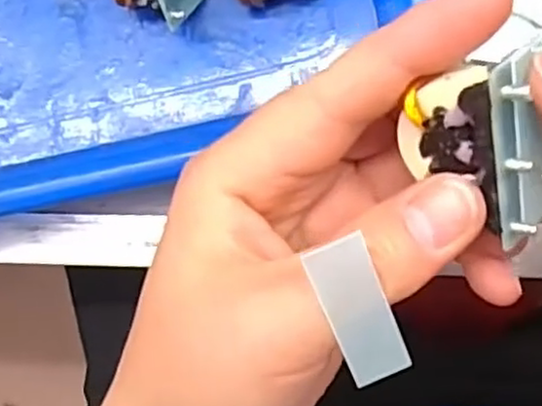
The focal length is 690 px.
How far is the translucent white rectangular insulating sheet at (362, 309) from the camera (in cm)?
15.0
